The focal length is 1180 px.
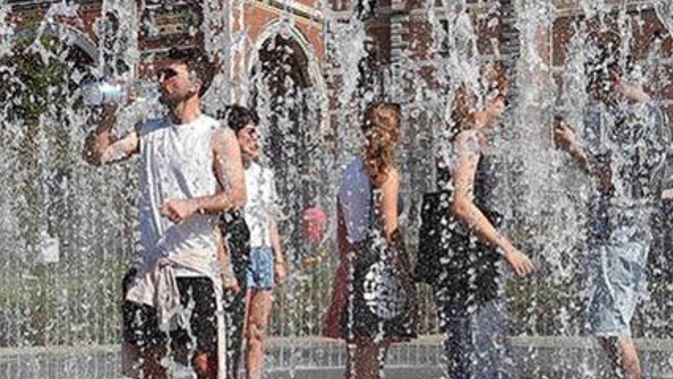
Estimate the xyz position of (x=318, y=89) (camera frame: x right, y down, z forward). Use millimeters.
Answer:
(-522, -2881, 34027)

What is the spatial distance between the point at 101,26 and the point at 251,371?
24.7m

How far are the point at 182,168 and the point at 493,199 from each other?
119cm

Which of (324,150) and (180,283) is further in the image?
(324,150)

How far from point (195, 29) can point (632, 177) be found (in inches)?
1029

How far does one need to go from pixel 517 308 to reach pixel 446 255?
673 cm

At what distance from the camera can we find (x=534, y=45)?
109 ft

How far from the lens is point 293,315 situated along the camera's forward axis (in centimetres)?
1093

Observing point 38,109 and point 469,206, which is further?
point 38,109

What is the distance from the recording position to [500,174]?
4676 millimetres

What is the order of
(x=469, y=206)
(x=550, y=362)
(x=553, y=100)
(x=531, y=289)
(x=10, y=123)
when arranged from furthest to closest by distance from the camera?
(x=553, y=100)
(x=10, y=123)
(x=531, y=289)
(x=550, y=362)
(x=469, y=206)

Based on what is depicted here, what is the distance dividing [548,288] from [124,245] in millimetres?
8076

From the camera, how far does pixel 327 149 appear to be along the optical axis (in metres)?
26.6

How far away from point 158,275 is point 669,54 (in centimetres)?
3191

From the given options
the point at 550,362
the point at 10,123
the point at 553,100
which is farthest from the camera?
the point at 553,100

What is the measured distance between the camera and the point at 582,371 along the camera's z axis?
8.24 meters

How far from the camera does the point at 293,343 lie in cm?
961

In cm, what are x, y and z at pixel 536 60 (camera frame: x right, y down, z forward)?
(567, -364, 3351)

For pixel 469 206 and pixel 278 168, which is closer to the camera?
pixel 469 206

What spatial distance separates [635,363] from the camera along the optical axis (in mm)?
5167

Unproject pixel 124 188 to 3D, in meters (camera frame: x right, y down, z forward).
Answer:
(-3.12, -0.01, 17.31)

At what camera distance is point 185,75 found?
453cm

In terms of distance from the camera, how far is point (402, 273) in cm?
451
